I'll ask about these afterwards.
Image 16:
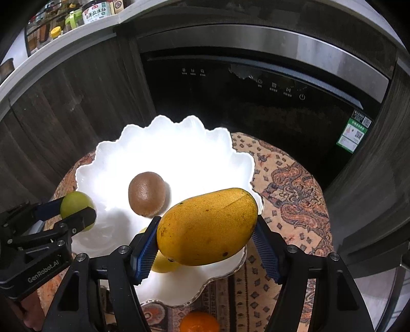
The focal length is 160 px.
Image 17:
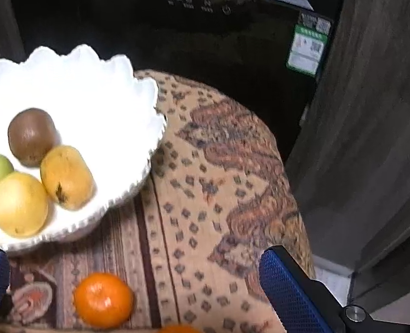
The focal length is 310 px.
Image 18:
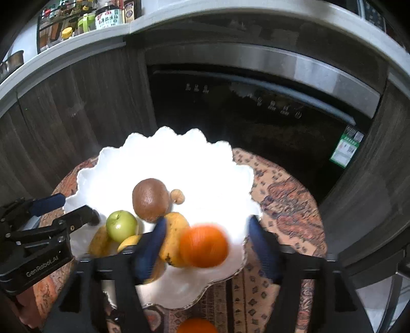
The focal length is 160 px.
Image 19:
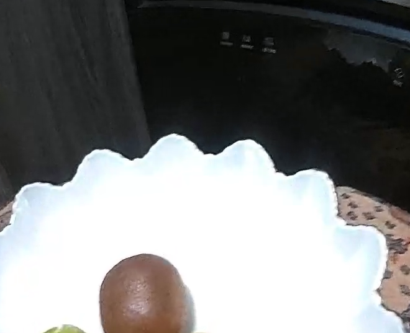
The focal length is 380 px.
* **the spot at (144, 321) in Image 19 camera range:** 20 cm
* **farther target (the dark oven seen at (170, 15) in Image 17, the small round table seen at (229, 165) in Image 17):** The dark oven
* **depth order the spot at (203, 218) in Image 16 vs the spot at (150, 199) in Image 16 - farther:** The spot at (150, 199) in Image 16
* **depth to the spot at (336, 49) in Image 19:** 33 cm
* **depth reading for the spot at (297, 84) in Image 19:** 38 cm
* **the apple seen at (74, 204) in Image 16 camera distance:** 12 cm
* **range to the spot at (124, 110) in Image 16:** 46 cm
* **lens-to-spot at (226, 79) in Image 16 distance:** 29 cm
